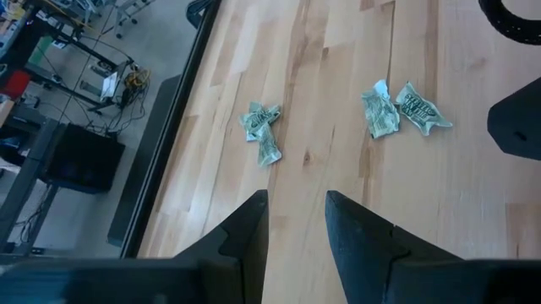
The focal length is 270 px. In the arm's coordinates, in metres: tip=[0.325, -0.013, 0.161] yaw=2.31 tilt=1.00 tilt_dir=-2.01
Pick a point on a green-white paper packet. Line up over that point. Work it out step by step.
Green-white paper packet: at (419, 110)
Going straight down, the gripper lands at: (384, 261)
Error right in the image: about 0.060 m
Error up in the image: about 0.122 m
Image right, in the arm's axes = (cos(yaw), sin(yaw)) = (cos(2.31), sin(2.31)) = (-0.674, 0.739)
Image up, in the arm's axes = (-sin(yaw), cos(yaw)) = (-0.739, -0.674)
Move = error right * image right + error up * image up = 0.060 * (-0.674, 0.739) + 0.122 * (-0.739, -0.674) = (-0.131, -0.038) m
Target = tip + move = (0.325, -0.013) + (-0.131, -0.038) = (0.194, -0.051) m
Distance to move = sqrt((-0.131)^2 + (-0.038)^2) = 0.136 m
Lined up before the move (within 0.02 m)? 0.136 >= 0.02, so no
